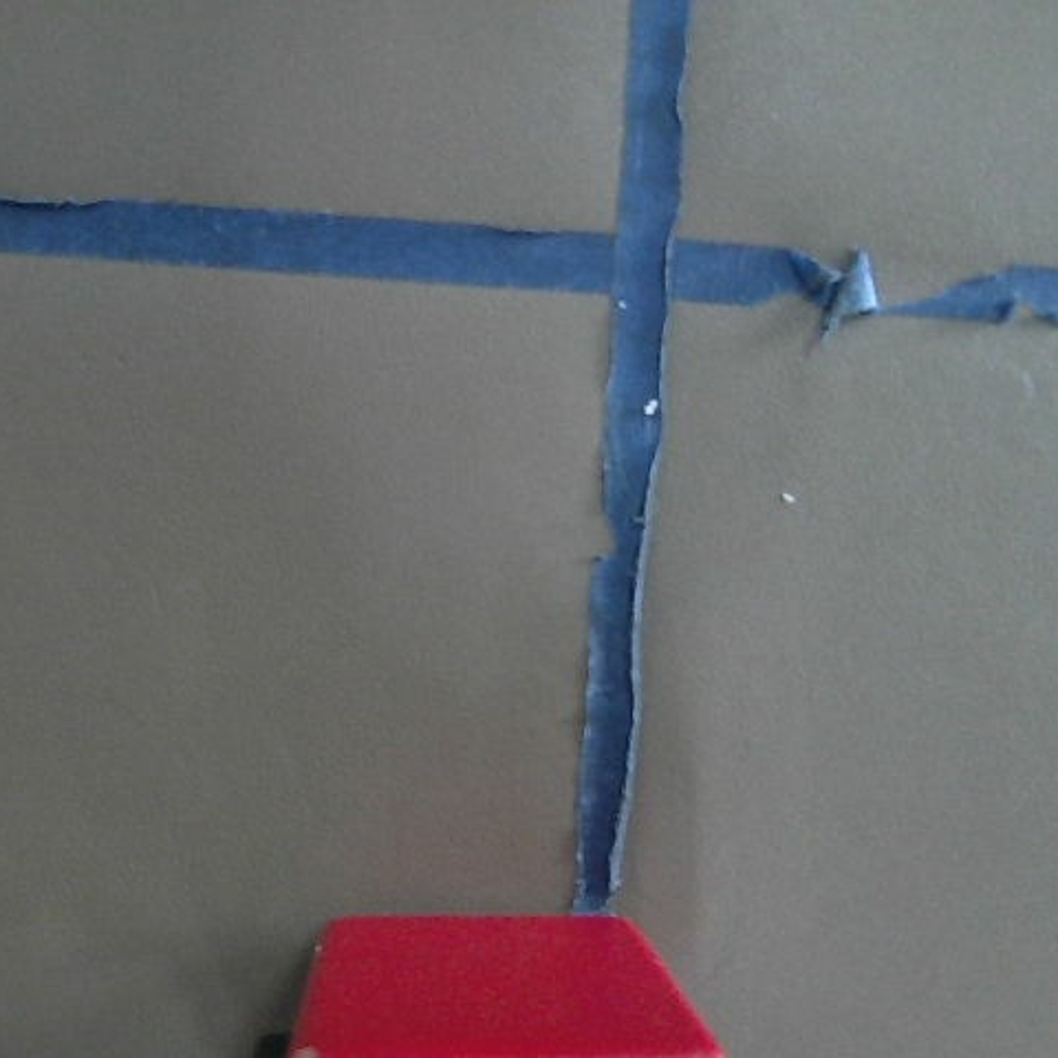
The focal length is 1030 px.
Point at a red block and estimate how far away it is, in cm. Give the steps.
Position in the image: (574, 986)
Opposite edges: (307, 987), (677, 987)
Size in the image = 677 - 307 = 370 px
Physical size ≈ 5.1 cm
Depth = focal length * physical size / size in the image = 1030 * 5.1 / 370 = 14.2 cm
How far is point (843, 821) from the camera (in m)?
0.167
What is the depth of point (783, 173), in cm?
16.7
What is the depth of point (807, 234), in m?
0.167
